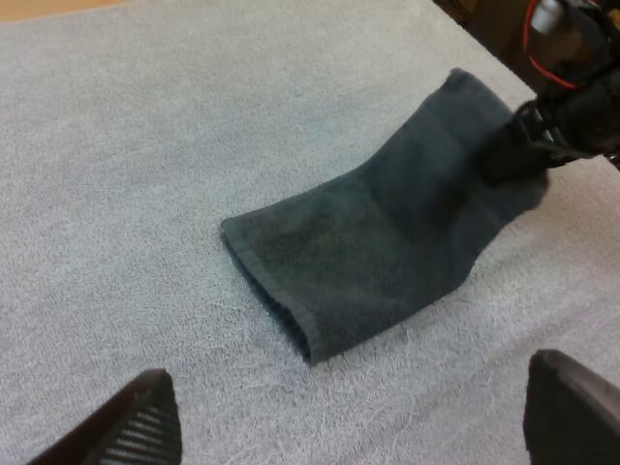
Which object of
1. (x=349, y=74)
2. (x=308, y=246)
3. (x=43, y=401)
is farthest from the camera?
(x=349, y=74)

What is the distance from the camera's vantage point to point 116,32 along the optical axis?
0.579 meters

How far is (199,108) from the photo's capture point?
1.798 ft

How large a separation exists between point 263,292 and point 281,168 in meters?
0.134

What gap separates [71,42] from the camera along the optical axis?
55.3 centimetres

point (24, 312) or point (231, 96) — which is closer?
point (24, 312)

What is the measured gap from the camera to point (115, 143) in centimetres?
49.6

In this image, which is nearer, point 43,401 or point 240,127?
point 43,401

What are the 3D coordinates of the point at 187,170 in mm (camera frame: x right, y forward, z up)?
(-111, 500, 61)

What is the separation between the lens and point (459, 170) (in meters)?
0.485

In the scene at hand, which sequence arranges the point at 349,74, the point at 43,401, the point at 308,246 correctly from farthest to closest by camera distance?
the point at 349,74 > the point at 308,246 > the point at 43,401

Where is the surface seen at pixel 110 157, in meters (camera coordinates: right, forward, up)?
(-0.170, 0.486, 0.069)

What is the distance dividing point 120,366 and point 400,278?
0.225m

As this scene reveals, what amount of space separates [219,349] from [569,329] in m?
0.299

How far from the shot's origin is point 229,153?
1.723 feet

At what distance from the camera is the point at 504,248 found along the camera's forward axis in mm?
545

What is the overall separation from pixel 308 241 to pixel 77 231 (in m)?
0.176

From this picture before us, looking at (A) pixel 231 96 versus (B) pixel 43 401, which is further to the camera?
(A) pixel 231 96

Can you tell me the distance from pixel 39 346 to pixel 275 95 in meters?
0.327

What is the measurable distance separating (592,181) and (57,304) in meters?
0.538

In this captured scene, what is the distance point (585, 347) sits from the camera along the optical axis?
0.501m

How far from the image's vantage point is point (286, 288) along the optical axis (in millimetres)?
453

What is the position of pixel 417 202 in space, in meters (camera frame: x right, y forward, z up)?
(0.084, 0.507, 0.033)
